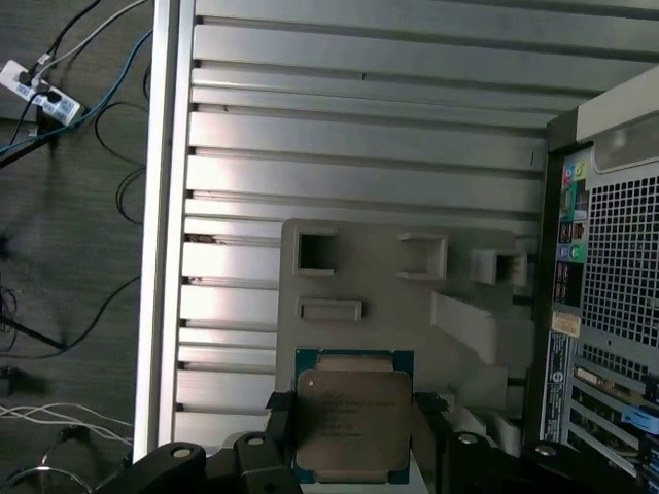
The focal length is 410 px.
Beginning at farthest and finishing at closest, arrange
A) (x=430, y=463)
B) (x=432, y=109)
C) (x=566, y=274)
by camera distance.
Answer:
(x=432, y=109), (x=566, y=274), (x=430, y=463)

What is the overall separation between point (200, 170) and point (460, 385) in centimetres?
31.2

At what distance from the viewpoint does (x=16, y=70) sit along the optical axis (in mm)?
1108

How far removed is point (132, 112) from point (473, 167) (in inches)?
42.65

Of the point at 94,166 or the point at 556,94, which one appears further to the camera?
the point at 94,166

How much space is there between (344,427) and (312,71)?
0.321 metres

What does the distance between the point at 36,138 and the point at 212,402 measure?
1097mm

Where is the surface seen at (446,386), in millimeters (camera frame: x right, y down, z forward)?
(109, 126, 379)

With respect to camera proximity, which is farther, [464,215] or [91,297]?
[91,297]

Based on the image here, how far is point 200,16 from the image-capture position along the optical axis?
1.205 ft

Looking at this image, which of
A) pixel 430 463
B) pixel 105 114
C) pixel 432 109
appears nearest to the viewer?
pixel 430 463

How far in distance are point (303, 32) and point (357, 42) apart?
51 mm

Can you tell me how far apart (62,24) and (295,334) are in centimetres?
127.9

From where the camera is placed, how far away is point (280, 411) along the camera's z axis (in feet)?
0.433

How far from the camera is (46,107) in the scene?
1.108 m

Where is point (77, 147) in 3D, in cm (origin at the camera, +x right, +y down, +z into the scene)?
(-71.6, -29.7, 114.7)

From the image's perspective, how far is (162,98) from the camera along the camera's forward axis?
363 mm

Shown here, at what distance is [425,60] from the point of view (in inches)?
14.69

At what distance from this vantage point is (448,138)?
376 millimetres

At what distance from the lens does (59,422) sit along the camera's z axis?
3.882ft

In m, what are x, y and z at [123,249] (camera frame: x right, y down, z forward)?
(-0.593, -0.007, 1.163)

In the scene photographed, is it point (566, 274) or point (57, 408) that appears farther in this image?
point (57, 408)

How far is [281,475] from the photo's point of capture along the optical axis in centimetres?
9.0
